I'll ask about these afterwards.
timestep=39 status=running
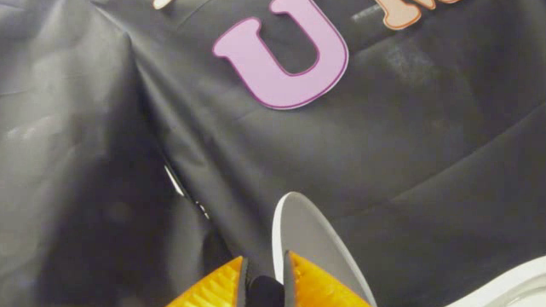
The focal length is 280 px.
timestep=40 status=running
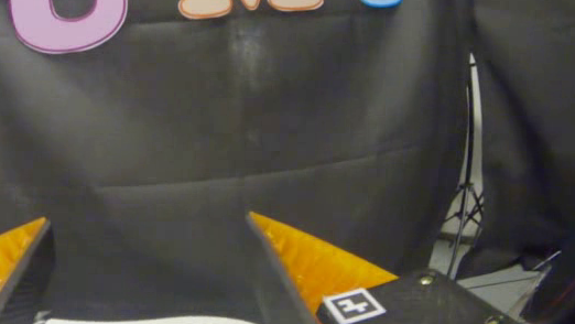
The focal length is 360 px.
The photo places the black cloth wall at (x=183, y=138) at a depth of seven hundred twenty millimetres.
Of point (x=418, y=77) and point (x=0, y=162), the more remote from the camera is point (x=418, y=77).
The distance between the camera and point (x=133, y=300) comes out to seven hundred forty-seven millimetres.
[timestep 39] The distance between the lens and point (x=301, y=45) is six hundred forty-nine millimetres.
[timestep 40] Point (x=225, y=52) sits seven hundred thirteen millimetres from the camera.
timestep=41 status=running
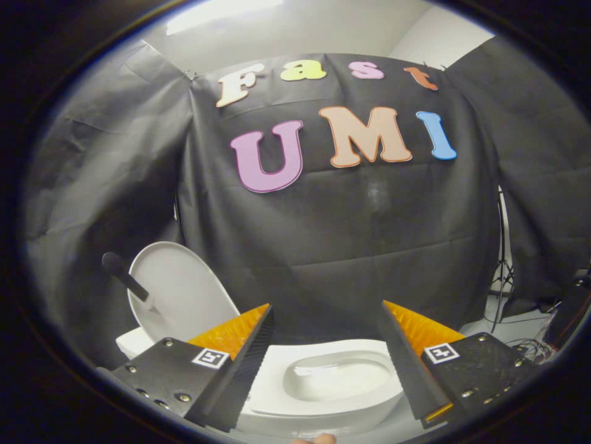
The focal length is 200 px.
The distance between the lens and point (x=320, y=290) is seven hundred seventeen millimetres.
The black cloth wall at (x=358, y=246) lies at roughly seven hundred eleven millimetres from the camera.
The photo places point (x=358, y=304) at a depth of six hundred ninety-one millimetres.
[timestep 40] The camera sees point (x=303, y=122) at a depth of eight hundred thirteen millimetres.
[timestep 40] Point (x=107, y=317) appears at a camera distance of seven hundred thirty-six millimetres.
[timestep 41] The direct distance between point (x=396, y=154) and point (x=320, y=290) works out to six hundred eighty-six millimetres.
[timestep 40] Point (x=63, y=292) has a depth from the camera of six hundred eighty-two millimetres.
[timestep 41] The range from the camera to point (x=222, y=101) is eight hundred four millimetres.
